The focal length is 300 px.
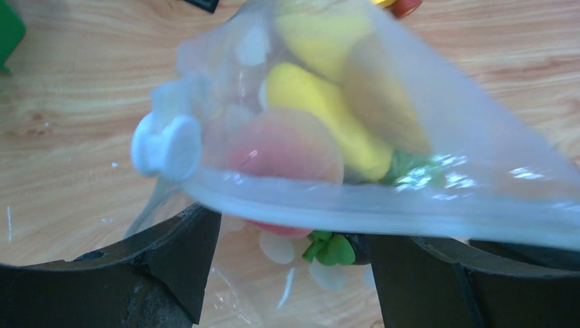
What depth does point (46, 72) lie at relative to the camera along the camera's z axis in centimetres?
20.6

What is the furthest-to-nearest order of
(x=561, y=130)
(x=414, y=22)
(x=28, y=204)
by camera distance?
(x=561, y=130)
(x=414, y=22)
(x=28, y=204)

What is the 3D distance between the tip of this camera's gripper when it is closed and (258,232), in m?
0.10

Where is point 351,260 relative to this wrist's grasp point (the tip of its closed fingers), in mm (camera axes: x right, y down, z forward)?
(43, 52, 69)

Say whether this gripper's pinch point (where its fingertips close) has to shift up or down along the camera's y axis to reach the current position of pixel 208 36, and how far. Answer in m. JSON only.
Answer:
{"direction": "up", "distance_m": 0.125}

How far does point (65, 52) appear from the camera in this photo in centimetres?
21.1

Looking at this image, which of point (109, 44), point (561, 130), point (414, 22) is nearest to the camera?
point (109, 44)

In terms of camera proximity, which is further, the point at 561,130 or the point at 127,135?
the point at 561,130

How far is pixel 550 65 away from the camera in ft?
1.20

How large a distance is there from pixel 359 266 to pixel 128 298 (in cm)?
22.2

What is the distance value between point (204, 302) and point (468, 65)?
351 millimetres

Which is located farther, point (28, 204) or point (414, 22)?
point (414, 22)

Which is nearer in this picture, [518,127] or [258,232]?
[258,232]

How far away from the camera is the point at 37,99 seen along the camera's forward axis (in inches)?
7.99

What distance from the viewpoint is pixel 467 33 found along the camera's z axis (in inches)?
12.98

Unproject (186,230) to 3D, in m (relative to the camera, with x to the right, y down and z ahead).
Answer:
(-0.037, 0.022, 0.101)

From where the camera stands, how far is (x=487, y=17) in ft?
1.12

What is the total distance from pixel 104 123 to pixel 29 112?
4.6 cm

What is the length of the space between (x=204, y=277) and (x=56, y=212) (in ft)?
0.48

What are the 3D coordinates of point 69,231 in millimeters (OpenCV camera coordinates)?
(-154, 44, 200)

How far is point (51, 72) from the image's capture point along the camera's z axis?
20.7 cm

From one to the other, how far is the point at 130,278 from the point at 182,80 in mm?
194

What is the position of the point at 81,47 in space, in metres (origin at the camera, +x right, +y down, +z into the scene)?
(-0.157, -0.088, 0.214)

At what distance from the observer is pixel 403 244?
9.7 centimetres

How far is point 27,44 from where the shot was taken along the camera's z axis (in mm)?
205

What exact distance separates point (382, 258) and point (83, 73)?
0.24 meters

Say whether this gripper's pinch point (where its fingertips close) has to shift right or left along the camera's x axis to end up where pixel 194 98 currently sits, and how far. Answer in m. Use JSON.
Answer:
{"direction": "left", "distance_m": 0.076}
